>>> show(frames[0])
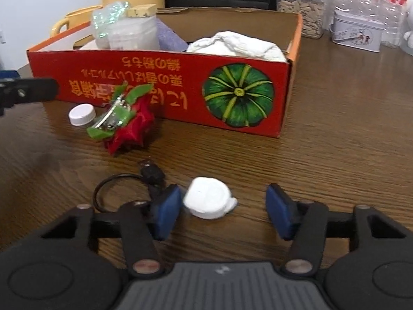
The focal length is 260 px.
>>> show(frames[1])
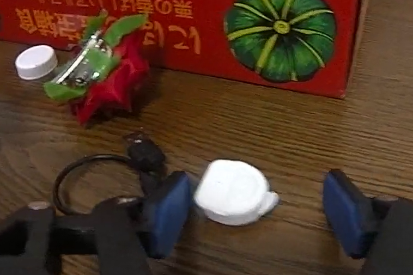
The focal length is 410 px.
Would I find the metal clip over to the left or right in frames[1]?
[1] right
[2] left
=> 2
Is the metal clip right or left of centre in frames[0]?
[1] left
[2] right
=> 1
